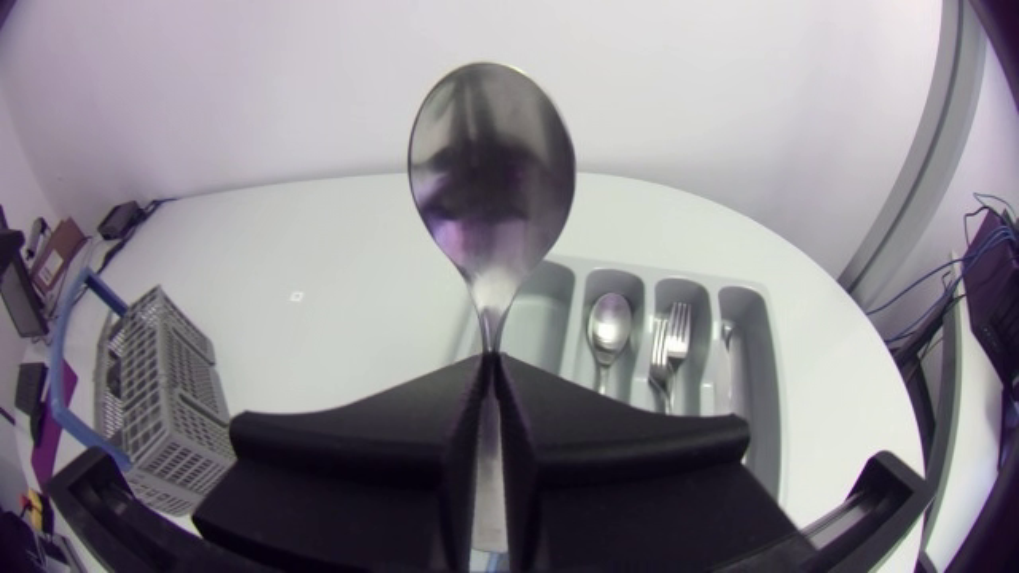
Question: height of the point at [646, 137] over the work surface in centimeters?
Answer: About 6 centimetres.

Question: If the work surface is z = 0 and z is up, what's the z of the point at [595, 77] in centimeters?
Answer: About 15 centimetres.

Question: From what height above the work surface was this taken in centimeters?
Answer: About 31 centimetres.

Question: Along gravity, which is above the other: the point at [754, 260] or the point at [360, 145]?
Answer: The point at [360, 145].

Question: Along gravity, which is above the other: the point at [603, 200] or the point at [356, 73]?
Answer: The point at [356, 73].

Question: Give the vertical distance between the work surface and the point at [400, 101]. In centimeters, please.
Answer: About 12 centimetres.

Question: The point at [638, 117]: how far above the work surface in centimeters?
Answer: About 9 centimetres.

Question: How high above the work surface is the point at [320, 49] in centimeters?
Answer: About 23 centimetres.

